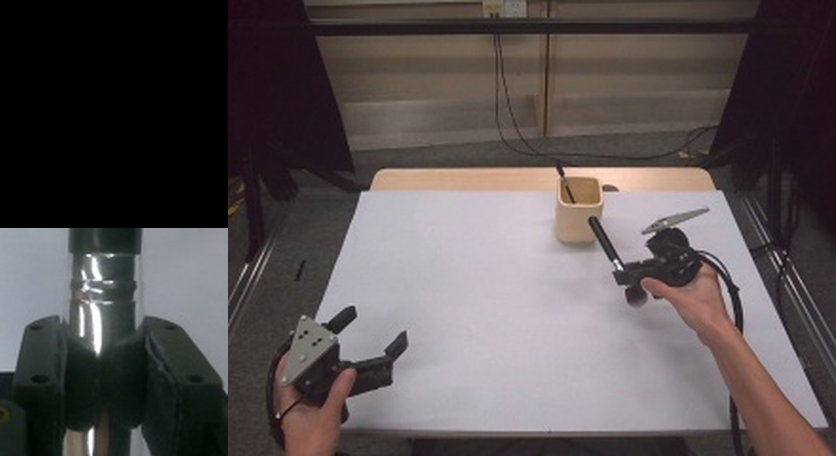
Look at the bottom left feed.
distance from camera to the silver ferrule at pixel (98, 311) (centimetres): 7.4
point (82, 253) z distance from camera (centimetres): 7.3
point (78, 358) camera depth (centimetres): 7.9
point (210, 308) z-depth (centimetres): 19.0
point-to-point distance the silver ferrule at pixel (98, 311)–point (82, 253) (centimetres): 1.1
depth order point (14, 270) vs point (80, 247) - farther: point (14, 270)
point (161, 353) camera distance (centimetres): 8.0
